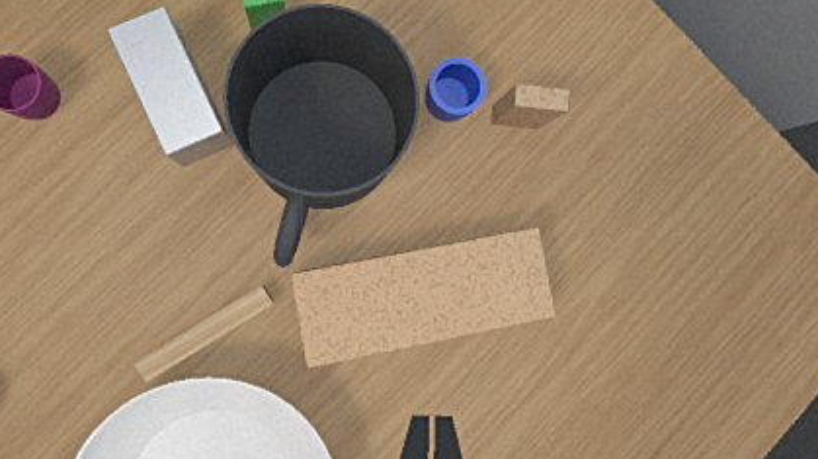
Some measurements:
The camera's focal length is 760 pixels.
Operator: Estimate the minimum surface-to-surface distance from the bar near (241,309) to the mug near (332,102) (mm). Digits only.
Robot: 28
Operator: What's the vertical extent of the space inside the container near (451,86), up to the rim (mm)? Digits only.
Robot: 34
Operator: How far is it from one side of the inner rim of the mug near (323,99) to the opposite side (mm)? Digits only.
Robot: 92
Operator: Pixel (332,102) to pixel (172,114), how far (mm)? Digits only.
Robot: 102
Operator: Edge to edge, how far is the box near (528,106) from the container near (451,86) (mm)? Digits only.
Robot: 12
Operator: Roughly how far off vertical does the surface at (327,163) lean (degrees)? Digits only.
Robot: 90
